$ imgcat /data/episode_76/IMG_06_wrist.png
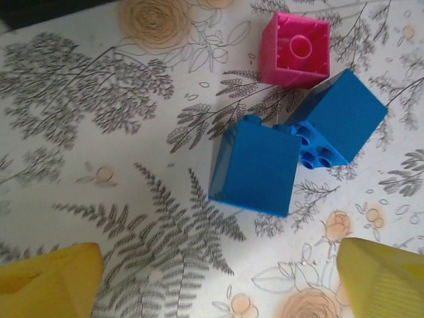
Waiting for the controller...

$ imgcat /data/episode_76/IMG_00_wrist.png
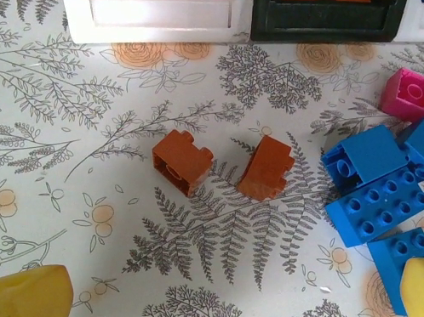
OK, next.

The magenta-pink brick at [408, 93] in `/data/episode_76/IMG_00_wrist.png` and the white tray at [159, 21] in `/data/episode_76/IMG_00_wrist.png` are 7.6 inches apart.
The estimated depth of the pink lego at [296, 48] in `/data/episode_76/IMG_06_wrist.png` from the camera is 5.4 inches.
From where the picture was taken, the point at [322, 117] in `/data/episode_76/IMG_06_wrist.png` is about 4.9 inches away.
